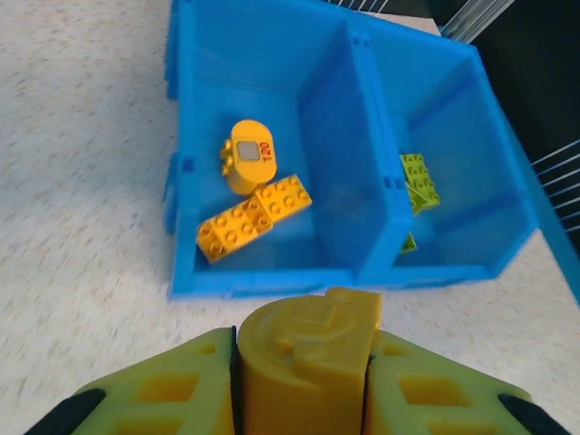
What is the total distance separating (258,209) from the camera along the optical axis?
322mm

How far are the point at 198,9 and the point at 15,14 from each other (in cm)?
17.2

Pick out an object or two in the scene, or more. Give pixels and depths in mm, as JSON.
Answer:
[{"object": "blue tray", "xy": [180, 274], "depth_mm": 233}, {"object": "orange brick", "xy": [309, 369], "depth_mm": 70}, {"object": "small grey plate", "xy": [248, 152], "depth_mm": 325}]

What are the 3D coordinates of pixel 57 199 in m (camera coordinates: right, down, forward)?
(-0.180, -0.014, 0.286)

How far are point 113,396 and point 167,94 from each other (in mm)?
341

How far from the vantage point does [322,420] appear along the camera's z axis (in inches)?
2.80

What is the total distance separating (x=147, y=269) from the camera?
0.961 ft

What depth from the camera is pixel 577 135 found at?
0.507 metres

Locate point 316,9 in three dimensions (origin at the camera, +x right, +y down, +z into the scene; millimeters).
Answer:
(23, -177, 313)

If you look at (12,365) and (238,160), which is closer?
(12,365)

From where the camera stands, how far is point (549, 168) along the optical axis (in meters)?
0.544

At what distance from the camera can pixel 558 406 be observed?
0.401 m

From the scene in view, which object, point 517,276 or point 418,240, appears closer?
point 418,240

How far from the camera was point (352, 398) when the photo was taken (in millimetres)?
69

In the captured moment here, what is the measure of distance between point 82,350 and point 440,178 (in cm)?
37.7

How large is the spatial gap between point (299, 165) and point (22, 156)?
23.7 cm

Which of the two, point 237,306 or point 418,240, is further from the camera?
point 418,240

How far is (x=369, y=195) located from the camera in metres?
0.283
